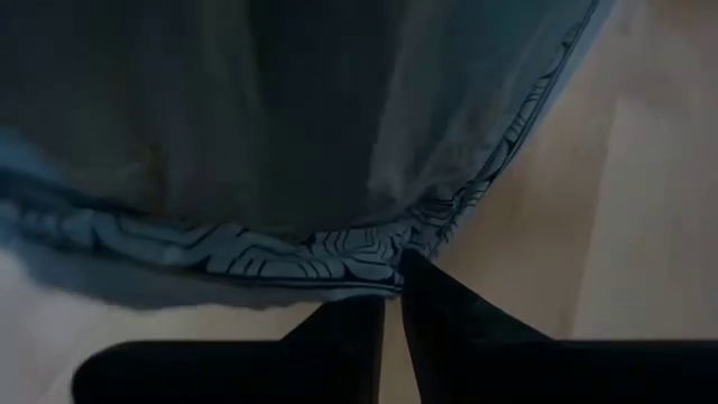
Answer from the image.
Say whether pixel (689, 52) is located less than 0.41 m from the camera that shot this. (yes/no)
yes
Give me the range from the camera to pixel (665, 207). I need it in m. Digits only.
0.222
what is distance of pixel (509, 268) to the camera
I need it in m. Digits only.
0.215
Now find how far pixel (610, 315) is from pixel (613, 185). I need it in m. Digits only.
0.087
